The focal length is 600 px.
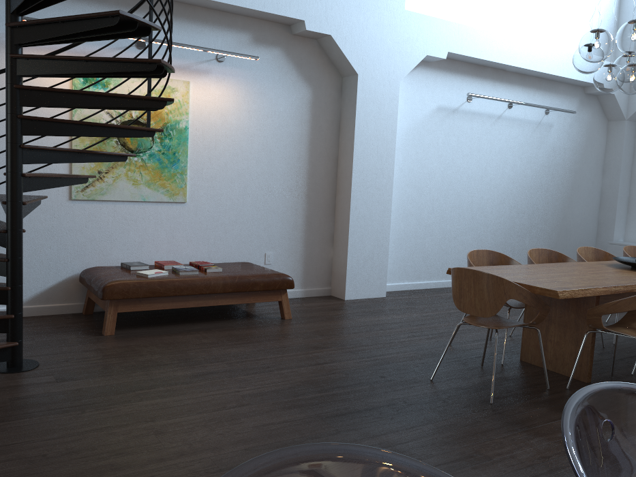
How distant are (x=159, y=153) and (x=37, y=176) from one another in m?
1.90

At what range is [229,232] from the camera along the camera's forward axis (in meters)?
6.42

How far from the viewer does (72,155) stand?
4304 millimetres

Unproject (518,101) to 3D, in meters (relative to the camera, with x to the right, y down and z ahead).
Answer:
(2.70, -1.84, 8.17)

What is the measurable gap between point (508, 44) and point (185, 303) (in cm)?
546

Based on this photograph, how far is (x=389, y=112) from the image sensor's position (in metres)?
7.00

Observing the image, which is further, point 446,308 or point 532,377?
point 446,308

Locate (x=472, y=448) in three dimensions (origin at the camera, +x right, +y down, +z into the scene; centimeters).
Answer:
(81, 111, 316)

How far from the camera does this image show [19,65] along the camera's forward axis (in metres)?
3.86

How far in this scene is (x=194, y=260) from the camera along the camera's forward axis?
624cm

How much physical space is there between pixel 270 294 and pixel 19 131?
8.78 ft

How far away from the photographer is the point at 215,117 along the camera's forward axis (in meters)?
6.20

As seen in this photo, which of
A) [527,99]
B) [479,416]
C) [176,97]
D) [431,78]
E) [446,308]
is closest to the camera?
[479,416]

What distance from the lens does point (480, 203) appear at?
27.5 feet

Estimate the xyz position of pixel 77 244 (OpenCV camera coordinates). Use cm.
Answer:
(-223, 6, 562)

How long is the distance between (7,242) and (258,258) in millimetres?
3017

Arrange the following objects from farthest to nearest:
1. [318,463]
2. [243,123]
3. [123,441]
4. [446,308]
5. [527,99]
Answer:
1. [527,99]
2. [446,308]
3. [243,123]
4. [123,441]
5. [318,463]

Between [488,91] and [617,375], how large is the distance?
4750 millimetres

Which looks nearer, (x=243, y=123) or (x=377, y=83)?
(x=243, y=123)

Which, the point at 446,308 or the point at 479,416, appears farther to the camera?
the point at 446,308

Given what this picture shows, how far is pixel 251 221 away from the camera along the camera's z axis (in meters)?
6.54

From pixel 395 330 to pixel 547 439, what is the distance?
2.39m

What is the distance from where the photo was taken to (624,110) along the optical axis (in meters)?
9.43
